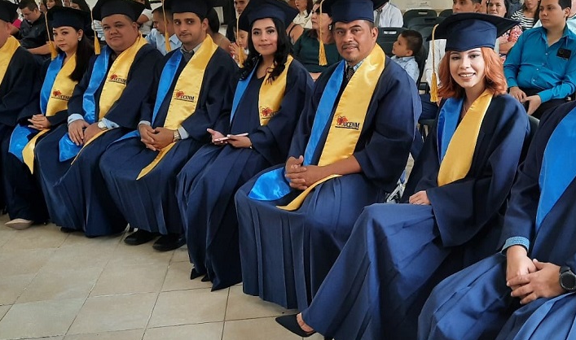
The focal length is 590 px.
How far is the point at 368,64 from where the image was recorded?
2672mm

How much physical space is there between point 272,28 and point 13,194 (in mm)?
2182

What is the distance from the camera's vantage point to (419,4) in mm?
15833

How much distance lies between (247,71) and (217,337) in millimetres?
1432

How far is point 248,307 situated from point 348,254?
35.8 inches

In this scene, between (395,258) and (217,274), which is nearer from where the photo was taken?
(395,258)

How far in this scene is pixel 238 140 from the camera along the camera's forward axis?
3.14 meters

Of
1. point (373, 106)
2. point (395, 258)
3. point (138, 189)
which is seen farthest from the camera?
point (138, 189)

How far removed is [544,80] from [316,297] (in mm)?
2298

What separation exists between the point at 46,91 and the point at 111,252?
4.33 feet

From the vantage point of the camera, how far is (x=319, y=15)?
391 cm

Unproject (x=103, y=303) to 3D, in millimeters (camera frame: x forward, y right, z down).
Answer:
(2995, -893, 652)

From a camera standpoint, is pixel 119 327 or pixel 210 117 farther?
pixel 210 117

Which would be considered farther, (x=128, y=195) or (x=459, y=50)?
(x=128, y=195)

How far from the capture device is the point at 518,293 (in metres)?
1.60

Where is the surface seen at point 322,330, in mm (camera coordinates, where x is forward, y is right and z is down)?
(2215, 129, 595)

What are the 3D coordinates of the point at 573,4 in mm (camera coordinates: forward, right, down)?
(4104, 2057, -1193)

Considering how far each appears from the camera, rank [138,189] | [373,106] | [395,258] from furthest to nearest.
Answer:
[138,189], [373,106], [395,258]

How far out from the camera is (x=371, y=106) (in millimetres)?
2649

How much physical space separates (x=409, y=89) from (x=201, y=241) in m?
1.34

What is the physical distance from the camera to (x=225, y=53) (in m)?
3.55

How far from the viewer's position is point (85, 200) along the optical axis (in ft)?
12.3

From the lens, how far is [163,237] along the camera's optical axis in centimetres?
360
